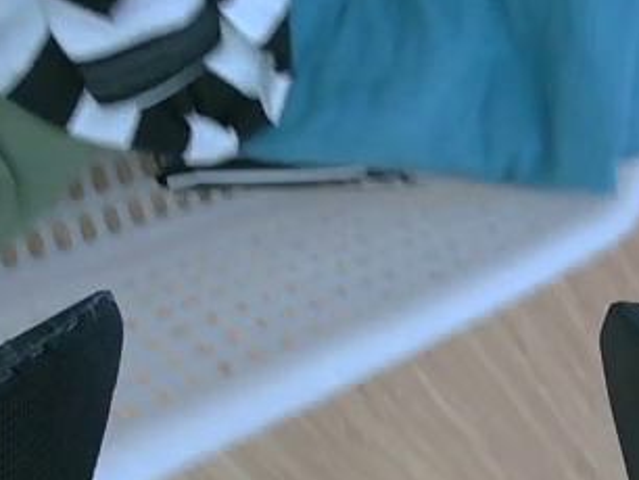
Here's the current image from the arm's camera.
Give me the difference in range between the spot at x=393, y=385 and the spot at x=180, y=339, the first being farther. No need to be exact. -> about 16 centimeters
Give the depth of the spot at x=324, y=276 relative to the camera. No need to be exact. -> about 26 centimeters
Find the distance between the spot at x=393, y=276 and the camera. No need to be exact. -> about 26 centimeters
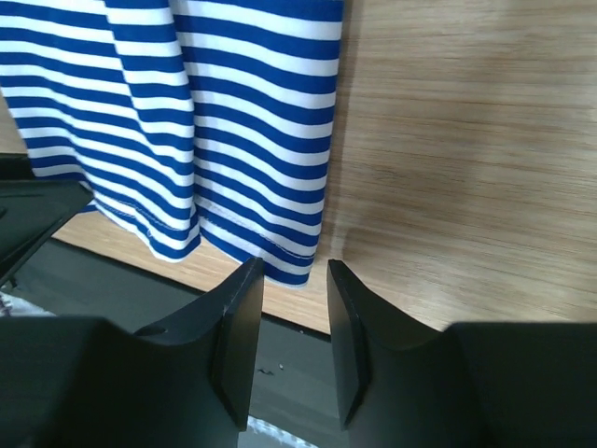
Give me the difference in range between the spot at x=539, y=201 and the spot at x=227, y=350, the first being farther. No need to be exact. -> about 3 centimeters
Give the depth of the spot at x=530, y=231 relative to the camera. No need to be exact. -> about 11 centimeters
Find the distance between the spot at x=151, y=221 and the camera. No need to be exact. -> about 17 centimeters
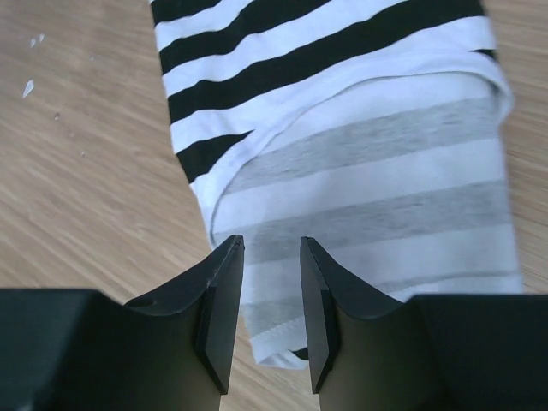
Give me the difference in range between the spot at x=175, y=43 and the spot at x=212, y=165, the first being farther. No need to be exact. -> about 3 centimeters
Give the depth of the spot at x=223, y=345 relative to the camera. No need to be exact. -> about 10 centimeters
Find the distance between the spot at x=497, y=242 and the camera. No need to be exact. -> about 14 centimeters
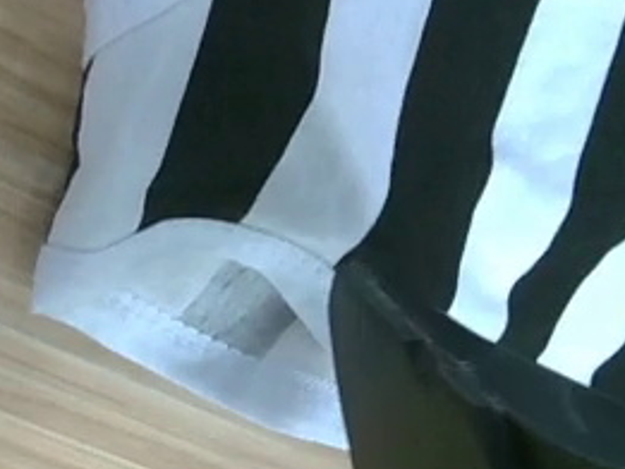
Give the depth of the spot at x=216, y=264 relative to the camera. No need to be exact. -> about 17 centimeters
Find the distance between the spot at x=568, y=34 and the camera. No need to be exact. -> about 17 centimeters
